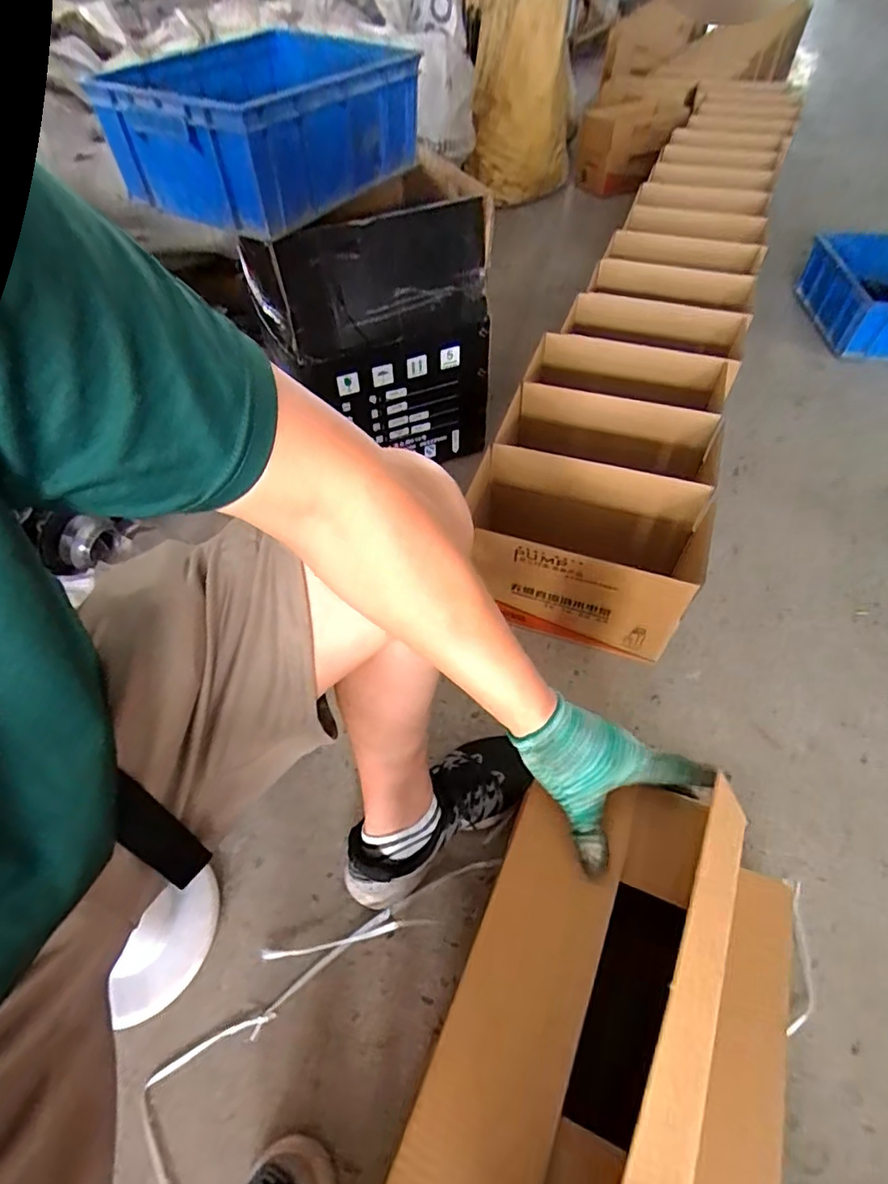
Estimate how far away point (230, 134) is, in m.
0.727
